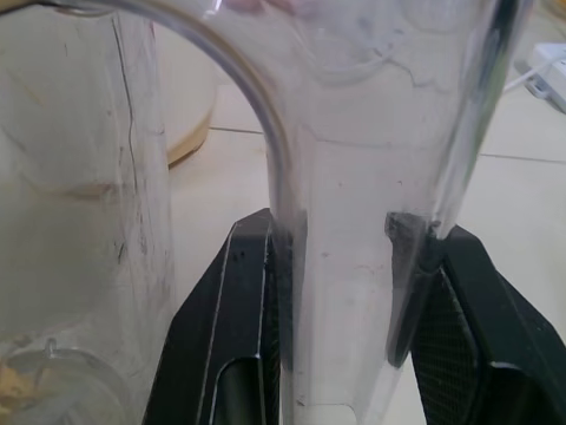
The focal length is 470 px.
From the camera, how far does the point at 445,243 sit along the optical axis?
0.075m

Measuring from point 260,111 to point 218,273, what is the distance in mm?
25

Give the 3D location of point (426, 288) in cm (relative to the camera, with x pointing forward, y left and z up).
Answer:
(7.3, -2.2, -1.2)

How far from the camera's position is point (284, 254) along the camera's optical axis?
7.3 cm

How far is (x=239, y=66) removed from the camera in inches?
2.62

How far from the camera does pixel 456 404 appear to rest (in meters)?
0.065

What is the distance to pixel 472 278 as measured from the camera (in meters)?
0.069

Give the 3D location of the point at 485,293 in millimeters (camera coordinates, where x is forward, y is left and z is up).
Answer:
(67, -28, -11)

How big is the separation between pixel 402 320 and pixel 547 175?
284mm

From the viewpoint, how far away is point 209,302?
65 mm

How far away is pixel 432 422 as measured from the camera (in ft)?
0.244

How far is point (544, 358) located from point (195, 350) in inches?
1.77

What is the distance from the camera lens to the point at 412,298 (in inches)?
2.90

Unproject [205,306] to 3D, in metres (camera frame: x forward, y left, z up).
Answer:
(0.065, 0.011, -0.013)

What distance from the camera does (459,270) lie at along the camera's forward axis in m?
0.070
